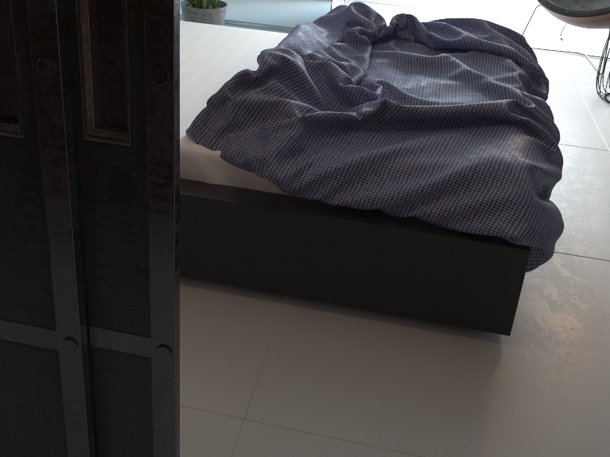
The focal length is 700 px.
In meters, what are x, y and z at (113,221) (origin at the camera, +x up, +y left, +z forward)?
(0.01, 0.24, 0.90)

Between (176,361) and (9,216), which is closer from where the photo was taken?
(9,216)

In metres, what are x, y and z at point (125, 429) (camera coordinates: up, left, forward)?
(-0.30, 0.27, 1.08)

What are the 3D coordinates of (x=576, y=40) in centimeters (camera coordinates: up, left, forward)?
(145, -210, 534)

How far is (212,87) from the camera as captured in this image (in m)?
2.64

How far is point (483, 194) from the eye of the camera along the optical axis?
2.00m

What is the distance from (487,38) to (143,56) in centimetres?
241

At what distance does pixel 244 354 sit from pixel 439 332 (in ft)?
1.96

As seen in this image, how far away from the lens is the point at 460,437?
72.6 inches

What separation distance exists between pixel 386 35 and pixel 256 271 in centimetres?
135

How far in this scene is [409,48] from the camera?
2.94 metres

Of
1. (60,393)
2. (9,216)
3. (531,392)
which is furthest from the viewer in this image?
(531,392)

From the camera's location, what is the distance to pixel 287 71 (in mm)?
2280

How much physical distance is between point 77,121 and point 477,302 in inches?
60.4

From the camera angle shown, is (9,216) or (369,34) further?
(369,34)

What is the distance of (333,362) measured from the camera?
6.70 feet

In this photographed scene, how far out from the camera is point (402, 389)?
1969mm

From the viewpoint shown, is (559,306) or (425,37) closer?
(559,306)

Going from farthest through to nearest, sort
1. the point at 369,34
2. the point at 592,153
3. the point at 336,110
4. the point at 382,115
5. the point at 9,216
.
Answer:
the point at 592,153, the point at 369,34, the point at 336,110, the point at 382,115, the point at 9,216

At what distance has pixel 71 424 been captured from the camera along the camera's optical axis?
106cm

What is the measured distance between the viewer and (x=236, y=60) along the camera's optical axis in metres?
2.94

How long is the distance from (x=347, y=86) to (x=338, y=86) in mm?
31

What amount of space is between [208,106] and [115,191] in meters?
1.36
